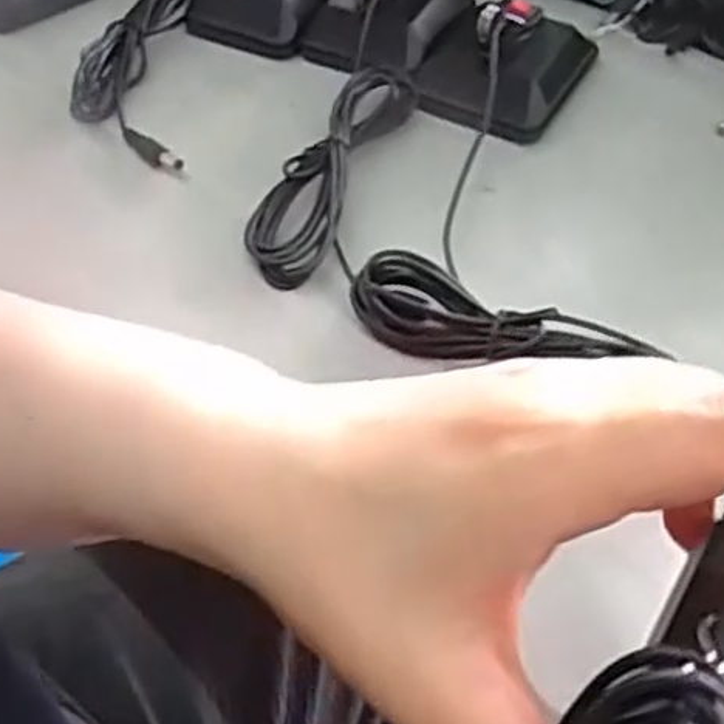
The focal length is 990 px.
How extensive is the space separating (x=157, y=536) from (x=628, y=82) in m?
0.345

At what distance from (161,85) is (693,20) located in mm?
273

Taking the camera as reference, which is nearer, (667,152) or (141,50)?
(667,152)

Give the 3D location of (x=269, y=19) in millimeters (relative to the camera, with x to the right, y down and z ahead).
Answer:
(-48, -178, 498)

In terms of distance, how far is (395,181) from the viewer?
451 mm

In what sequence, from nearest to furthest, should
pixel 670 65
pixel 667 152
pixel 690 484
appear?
pixel 690 484 < pixel 667 152 < pixel 670 65

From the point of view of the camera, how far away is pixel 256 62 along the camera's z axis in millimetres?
501

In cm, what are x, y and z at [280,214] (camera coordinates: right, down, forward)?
(-3.4, -6.3, 41.4)

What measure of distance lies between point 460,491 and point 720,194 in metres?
0.281

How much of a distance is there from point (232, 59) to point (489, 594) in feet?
1.233

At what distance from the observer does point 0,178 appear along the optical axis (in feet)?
1.553

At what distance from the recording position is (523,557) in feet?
0.652

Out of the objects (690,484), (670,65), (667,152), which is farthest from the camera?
(670,65)

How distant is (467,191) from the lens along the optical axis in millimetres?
431

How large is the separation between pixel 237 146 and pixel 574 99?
16.3cm

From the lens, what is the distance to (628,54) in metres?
0.491

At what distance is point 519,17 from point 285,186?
0.459 feet

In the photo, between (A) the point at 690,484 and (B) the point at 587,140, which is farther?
(B) the point at 587,140

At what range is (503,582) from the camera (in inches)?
7.94

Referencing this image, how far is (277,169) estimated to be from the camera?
428 millimetres

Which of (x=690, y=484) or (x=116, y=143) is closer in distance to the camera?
(x=690, y=484)

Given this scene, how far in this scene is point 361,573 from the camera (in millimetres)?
209

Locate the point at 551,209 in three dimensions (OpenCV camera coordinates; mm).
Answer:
(82, -66, 426)
